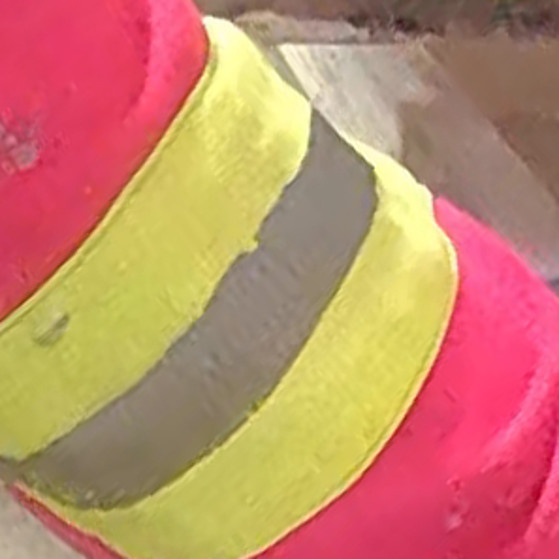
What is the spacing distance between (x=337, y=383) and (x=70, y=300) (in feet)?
0.13

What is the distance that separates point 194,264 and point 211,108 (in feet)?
0.07

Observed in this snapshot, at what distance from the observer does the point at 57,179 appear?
168 millimetres

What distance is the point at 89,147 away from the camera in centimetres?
17.0

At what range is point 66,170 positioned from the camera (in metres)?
0.17

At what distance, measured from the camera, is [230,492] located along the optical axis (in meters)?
0.19

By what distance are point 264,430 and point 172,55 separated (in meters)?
0.05

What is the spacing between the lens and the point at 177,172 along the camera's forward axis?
0.17m

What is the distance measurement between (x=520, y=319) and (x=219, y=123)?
0.06m

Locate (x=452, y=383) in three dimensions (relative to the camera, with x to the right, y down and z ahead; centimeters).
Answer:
(2.6, 1.5, 19.6)

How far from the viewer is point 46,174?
167 millimetres

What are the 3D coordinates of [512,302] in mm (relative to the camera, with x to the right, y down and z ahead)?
(36, 3, 202)

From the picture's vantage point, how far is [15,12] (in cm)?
16.9

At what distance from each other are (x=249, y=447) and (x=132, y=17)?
0.201 ft

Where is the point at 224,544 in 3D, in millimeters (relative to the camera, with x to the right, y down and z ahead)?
(-8, 38, 191)

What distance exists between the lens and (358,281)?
0.18 metres

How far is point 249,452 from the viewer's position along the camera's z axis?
18.6 cm
